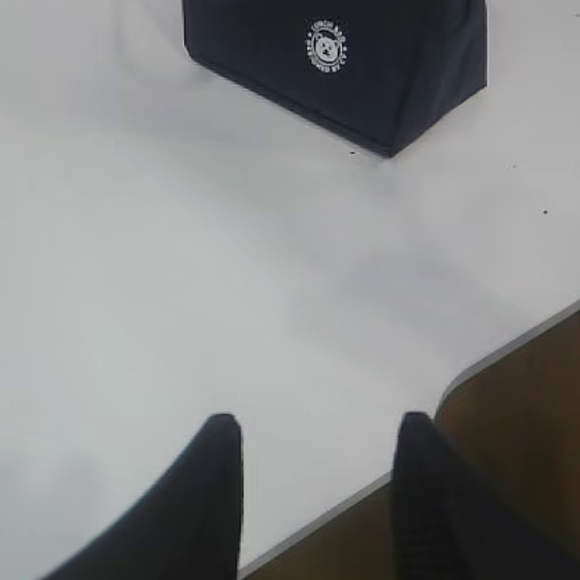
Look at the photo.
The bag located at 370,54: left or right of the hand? right
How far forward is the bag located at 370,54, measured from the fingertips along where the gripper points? about 368 mm
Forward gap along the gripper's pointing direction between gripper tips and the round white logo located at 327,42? about 390 mm
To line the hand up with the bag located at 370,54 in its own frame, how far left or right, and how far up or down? right: 37 mm, up: 55 mm
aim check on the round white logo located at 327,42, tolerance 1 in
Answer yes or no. no
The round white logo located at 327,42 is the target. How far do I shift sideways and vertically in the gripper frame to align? right: 10 mm, up: 62 mm
